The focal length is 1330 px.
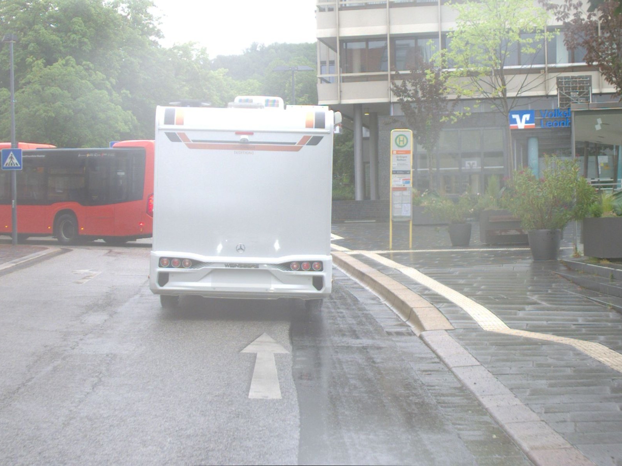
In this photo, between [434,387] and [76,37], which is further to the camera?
[76,37]

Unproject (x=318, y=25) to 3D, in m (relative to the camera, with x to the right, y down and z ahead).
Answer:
(0.35, -10.19, 65.90)

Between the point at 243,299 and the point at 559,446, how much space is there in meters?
8.11

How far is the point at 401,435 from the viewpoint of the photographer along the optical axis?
872 centimetres

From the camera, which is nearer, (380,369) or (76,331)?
(380,369)

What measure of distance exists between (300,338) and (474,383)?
5056 millimetres

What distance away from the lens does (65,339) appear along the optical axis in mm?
14198

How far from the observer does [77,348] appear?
43.5ft

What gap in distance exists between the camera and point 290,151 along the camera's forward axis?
1610cm

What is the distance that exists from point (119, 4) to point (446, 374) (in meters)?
52.7

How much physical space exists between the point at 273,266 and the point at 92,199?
23.9 m

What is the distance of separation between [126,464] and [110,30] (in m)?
55.9

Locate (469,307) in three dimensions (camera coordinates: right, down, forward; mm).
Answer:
(2022, 946, 17089)

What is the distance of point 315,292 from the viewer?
16095 millimetres

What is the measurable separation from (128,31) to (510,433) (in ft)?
206

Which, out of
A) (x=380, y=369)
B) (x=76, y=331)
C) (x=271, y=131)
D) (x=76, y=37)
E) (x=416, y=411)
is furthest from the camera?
(x=76, y=37)

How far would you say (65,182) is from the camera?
37970mm

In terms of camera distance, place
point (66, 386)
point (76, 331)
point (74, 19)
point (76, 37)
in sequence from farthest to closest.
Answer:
point (74, 19) → point (76, 37) → point (76, 331) → point (66, 386)

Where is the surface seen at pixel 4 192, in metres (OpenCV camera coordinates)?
(-9.75, -1.29, 42.22)

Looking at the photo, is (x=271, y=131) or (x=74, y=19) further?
(x=74, y=19)

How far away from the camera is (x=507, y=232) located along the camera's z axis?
32.9m

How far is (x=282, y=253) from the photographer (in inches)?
636

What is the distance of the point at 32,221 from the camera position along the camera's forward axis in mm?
40578
